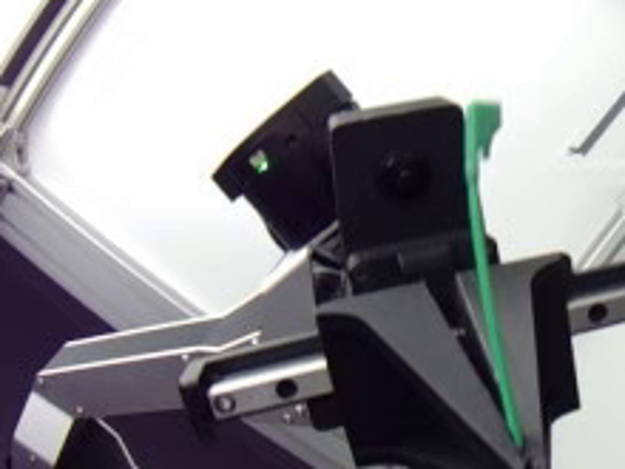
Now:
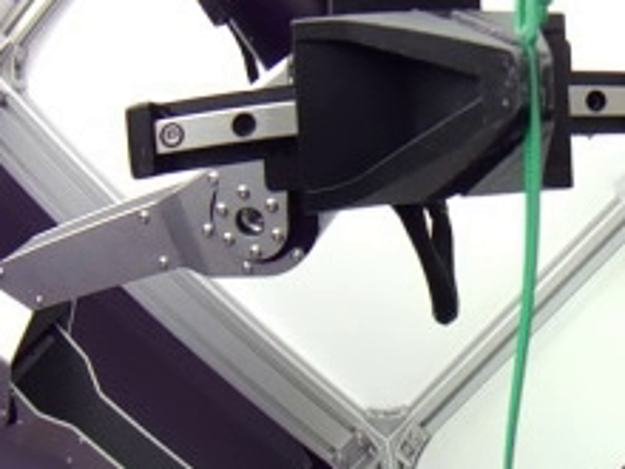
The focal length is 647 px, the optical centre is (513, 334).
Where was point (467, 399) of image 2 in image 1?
hidden
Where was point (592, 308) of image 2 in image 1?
hidden
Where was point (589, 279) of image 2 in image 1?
hidden
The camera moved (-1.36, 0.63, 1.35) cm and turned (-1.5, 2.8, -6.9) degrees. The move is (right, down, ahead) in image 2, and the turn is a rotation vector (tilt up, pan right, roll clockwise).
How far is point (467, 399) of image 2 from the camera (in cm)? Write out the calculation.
Match in image 1: hidden, so can't triangulate
Depth by eye ≈ 83.0 cm
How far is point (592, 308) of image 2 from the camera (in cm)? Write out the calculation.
Match in image 1: hidden, so can't triangulate
Depth by eye ≈ 75.5 cm
